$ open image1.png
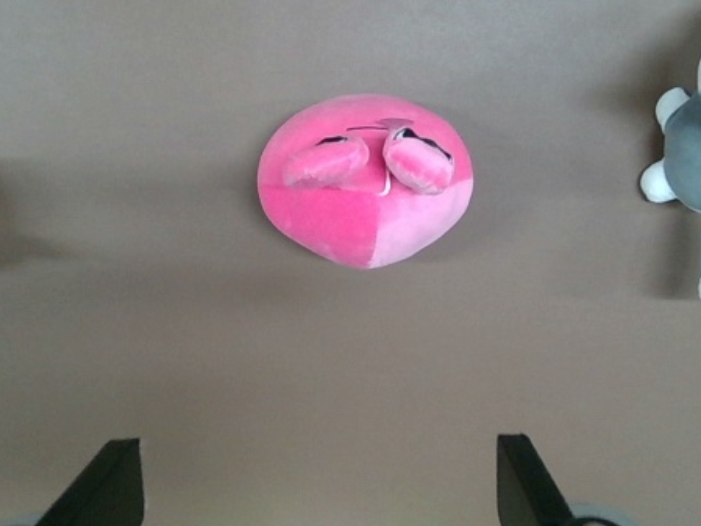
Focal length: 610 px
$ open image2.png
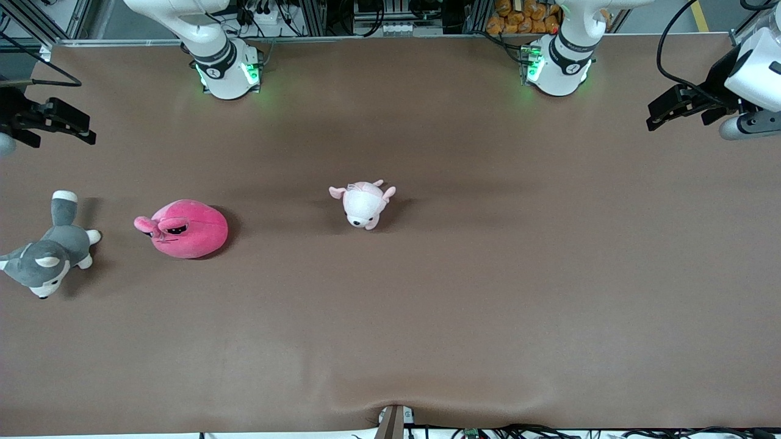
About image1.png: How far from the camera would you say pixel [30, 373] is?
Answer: 67.1 centimeters.
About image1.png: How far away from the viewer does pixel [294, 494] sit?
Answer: 70.2 centimeters.
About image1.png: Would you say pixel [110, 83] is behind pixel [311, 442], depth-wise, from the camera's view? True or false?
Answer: False.
